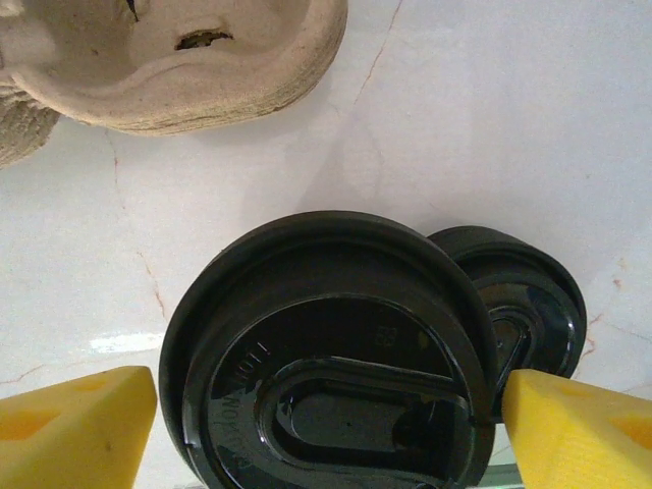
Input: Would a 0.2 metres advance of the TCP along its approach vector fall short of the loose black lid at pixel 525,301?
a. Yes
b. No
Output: b. No
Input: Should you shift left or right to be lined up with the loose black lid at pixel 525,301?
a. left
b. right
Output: b. right
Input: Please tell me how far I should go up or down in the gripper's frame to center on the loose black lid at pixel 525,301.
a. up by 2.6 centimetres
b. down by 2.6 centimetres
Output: b. down by 2.6 centimetres
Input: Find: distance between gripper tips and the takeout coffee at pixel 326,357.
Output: 1.1 centimetres.
